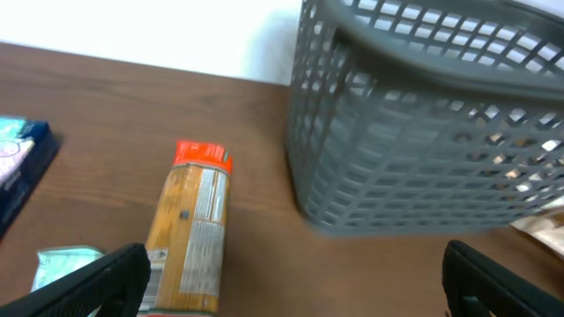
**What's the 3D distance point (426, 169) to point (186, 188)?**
About 26.9 cm

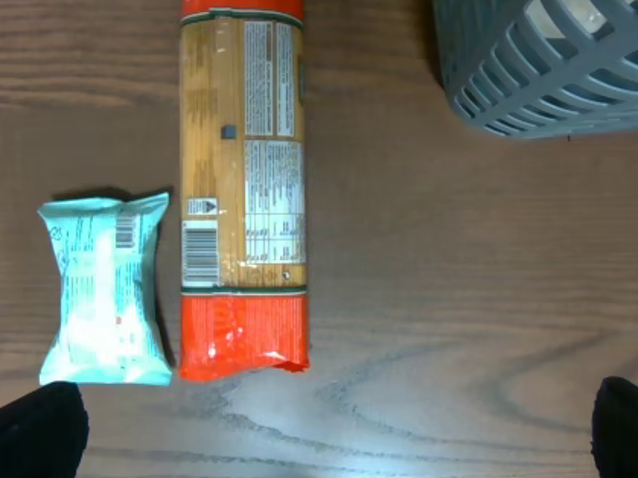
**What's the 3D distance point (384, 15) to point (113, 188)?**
About 23.1 cm

